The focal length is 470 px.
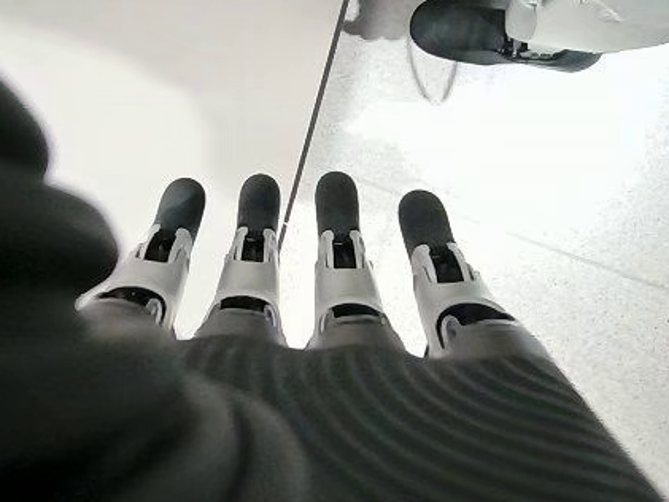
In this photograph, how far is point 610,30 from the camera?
274mm

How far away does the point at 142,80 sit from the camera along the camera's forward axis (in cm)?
22.7

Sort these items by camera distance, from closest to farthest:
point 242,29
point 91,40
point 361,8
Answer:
1. point 91,40
2. point 242,29
3. point 361,8

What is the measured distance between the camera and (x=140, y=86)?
227 mm

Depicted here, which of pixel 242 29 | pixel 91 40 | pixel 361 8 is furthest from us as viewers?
pixel 361 8

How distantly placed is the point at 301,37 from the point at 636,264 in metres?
0.415

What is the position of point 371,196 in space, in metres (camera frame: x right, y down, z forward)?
(0.043, -0.067, 0.577)

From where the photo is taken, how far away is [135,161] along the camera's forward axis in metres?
0.249

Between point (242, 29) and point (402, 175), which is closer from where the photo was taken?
point (242, 29)

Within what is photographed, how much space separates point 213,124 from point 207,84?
0.111 ft

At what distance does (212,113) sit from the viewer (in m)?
0.305

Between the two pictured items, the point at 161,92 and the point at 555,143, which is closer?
the point at 161,92

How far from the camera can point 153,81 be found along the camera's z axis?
0.234 m

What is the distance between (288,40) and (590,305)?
0.429m

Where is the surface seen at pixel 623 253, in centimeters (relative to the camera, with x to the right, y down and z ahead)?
(29.3, -0.1, 54.2)

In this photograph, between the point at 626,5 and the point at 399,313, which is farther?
the point at 399,313

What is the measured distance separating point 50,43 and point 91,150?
0.057 metres

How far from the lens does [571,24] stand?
280mm

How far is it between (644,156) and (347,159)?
0.292 m

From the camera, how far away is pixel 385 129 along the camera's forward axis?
54.7cm

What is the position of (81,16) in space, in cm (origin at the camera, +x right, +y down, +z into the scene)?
(-10.4, -9.7, 17.5)

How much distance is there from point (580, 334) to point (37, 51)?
1.923 feet

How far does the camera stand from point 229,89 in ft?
1.031
